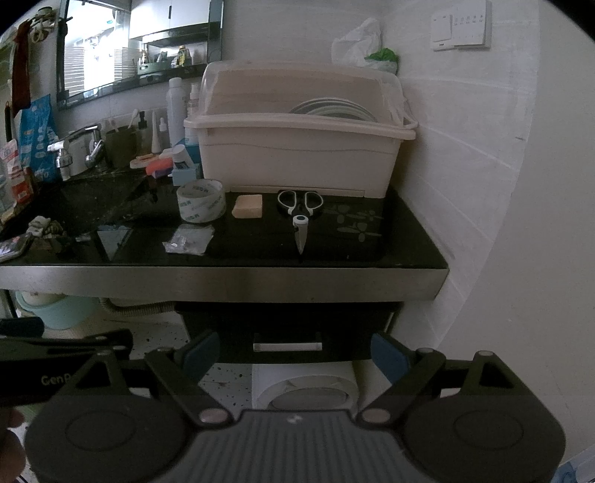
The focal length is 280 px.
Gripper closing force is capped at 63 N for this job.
Query: Now determine: the spot at pixel x=382, y=347 or the white bin near x=303, y=386, which is farther from the camera?
Result: The white bin near x=303, y=386
Query: Would you say the spot at pixel x=280, y=380 or the spot at pixel x=358, y=174 is farther from the camera?
Result: The spot at pixel x=280, y=380
Query: How long would a straight line from the spot at pixel x=358, y=174 to the white bin near x=303, y=386 be?
Result: Roughly 0.541m
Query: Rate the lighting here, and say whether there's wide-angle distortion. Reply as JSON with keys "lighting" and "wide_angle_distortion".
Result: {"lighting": "dim", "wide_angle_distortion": true}
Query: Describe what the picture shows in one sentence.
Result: A two-jawed gripper faces a black countertop holding scissors, a roll of tape, a tan block and a large pale plastic container with a clear lid, with a faucet and bottles to the left.
Query: Tell me the distance between the camera and the spot at pixel x=392, y=149.
Result: Roughly 0.441m
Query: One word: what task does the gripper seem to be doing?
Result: Tidying
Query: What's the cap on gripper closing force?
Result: The closing force is capped at 63 N.
